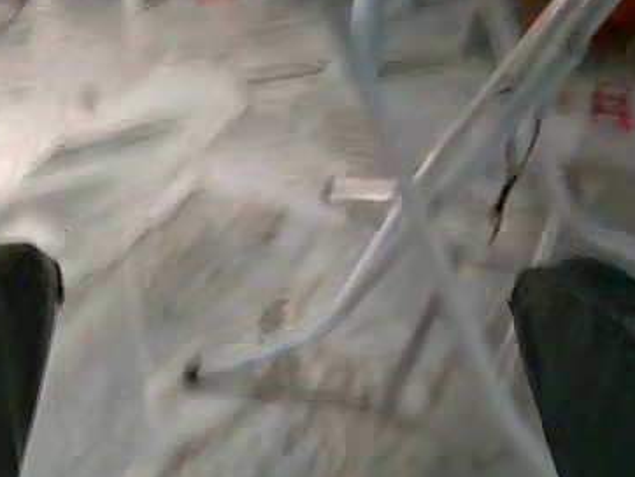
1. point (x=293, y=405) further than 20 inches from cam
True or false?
True
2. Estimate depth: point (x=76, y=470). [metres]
Approx. 0.887 metres
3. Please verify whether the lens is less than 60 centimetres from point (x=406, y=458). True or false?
False
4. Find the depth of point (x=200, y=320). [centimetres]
Approx. 109.2 centimetres
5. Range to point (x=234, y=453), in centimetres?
Approx. 91.2 centimetres
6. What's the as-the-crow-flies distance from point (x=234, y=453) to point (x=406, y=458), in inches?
Approx. 8.6 inches
